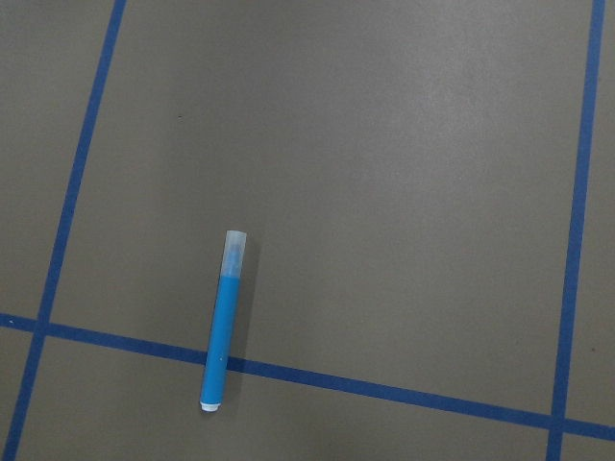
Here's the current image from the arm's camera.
Q1. Checking: how far is the blue pen at (222, 321) from pixel (465, 430) in inches?
A1. 7.7

Q2. How far does the blue pen at (222, 321) lie from the point of view of this shot in inches?
A2. 13.0

Q3. At what distance from the camera does pixel (534, 265) appear in inches?
A3. 13.3

